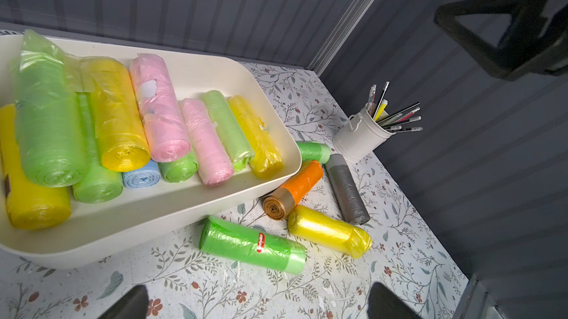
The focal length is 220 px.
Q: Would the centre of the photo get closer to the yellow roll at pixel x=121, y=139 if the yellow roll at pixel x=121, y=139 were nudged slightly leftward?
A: No.
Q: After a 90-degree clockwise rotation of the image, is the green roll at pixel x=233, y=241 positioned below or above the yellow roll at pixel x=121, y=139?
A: Below.
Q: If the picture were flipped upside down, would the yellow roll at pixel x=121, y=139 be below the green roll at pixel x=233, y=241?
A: Yes.
